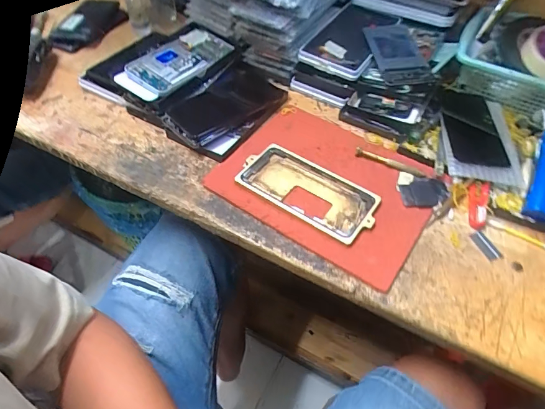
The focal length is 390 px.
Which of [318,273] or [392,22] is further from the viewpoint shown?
[392,22]

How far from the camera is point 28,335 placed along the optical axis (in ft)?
1.005

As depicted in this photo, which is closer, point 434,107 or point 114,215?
point 434,107

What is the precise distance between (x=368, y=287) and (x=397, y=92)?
288 mm

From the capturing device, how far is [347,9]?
0.615m

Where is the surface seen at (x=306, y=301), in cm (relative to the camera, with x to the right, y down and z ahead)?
(8.6, 24.8, 99.8)

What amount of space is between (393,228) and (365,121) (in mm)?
183

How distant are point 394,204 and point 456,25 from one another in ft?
1.199

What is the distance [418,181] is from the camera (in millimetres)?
492

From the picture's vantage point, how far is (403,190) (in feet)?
1.582

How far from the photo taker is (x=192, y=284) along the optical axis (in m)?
0.526

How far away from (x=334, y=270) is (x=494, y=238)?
0.195m

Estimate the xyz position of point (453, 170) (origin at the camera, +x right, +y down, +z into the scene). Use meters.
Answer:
(0.225, -0.042, 0.484)

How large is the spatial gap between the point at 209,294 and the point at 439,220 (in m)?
0.315

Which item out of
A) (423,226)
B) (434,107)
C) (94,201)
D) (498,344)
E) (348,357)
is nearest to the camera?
(498,344)

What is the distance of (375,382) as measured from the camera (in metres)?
0.458

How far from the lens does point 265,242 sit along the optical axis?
17.08 inches

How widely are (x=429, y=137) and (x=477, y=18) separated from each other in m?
0.240

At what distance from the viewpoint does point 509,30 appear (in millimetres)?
590

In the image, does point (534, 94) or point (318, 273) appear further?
point (534, 94)

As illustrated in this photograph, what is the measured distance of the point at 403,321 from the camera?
15.29 inches

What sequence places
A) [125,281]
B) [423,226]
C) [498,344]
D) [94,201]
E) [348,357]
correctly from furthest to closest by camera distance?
[348,357] > [94,201] > [125,281] > [423,226] > [498,344]

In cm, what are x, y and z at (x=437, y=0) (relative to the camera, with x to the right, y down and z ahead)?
(25.1, -31.0, 59.2)
